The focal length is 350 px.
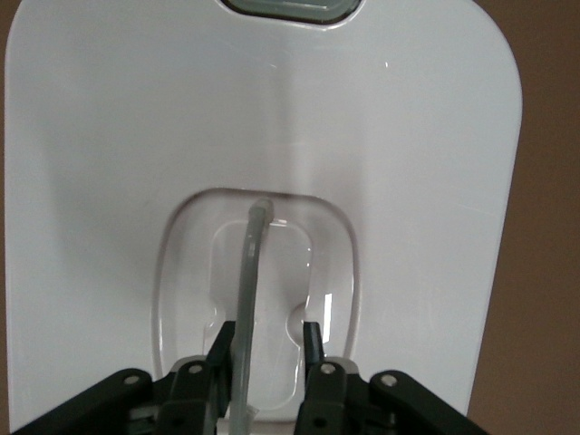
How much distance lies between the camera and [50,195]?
6.23 inches

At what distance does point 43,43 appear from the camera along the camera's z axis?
0.470ft

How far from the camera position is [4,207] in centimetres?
15.5

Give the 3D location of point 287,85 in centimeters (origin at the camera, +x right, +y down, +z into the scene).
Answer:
(-0.2, -6.1, 15.7)

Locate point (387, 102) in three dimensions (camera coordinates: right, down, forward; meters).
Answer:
(0.044, -0.055, 0.162)

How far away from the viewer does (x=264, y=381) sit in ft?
0.608

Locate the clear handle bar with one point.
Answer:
[246, 290]

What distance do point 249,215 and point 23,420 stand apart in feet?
0.507

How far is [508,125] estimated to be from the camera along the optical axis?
0.166 metres

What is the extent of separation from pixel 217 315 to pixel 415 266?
0.341 feet

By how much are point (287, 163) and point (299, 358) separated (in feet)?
0.332

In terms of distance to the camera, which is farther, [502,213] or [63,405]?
[502,213]

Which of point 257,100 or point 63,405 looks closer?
point 63,405

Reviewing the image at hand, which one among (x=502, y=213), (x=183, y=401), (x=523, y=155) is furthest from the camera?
(x=523, y=155)

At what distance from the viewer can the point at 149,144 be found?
0.523 feet

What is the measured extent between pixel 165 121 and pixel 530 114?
221 mm

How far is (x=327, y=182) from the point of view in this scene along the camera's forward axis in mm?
169

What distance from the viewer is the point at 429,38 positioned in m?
0.154
